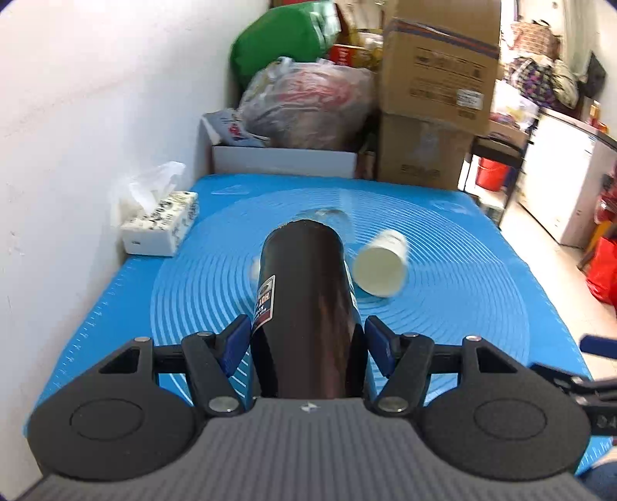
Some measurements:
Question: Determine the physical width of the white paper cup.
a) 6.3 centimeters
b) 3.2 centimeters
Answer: a) 6.3 centimeters

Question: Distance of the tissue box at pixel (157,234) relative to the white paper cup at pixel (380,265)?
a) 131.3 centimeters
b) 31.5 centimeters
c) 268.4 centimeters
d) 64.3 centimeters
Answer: b) 31.5 centimeters

